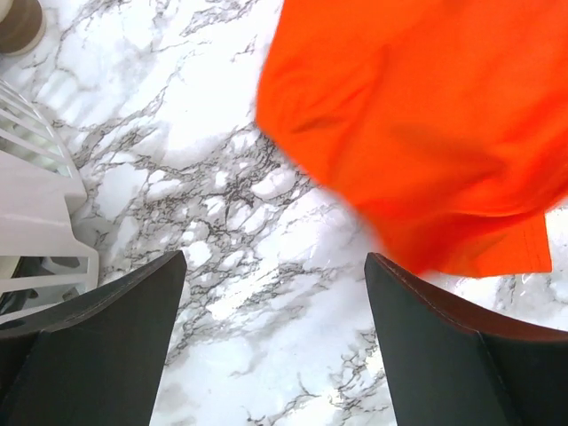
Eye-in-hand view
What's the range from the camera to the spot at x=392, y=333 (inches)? ~4.5 in.
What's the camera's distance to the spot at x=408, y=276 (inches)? ~4.4 in.
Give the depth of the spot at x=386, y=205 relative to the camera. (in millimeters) ~283 mm.
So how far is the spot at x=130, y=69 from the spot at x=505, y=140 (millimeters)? ~341 mm.
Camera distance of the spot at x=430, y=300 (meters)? ~0.091 m.
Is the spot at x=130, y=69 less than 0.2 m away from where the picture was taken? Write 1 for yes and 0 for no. 0
